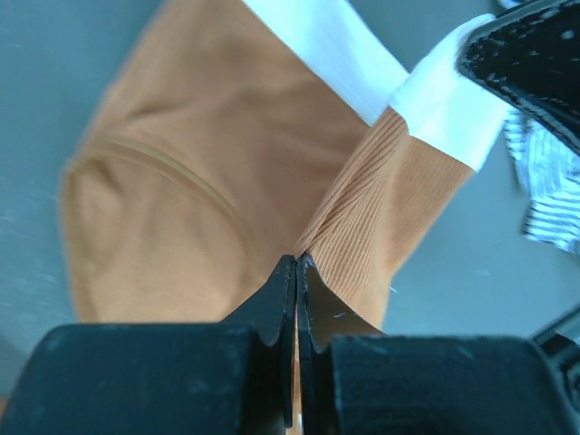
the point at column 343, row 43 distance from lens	177 mm
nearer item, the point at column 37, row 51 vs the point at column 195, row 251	the point at column 37, row 51
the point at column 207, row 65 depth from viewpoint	164 mm
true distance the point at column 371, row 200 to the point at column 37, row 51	153 mm
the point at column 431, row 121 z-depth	133 mm
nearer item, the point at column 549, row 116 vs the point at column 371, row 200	the point at column 549, row 116
